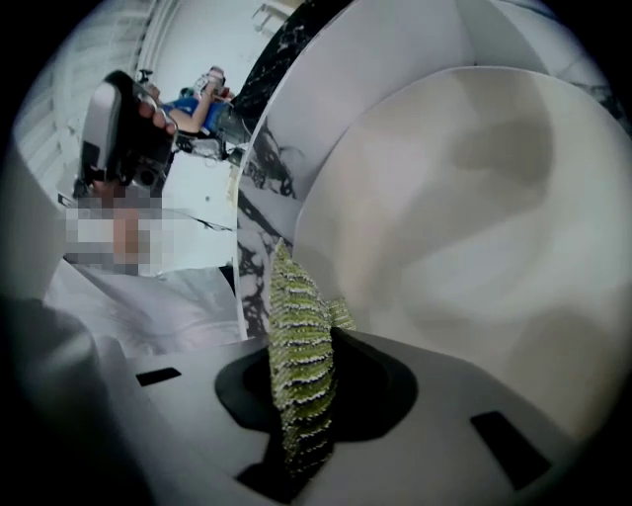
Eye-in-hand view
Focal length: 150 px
pixel (274, 198) vs pixel (377, 351) farther: pixel (274, 198)
further back: pixel (254, 154) or pixel (253, 315): pixel (254, 154)
depth at pixel (369, 118) (centimetres): 12
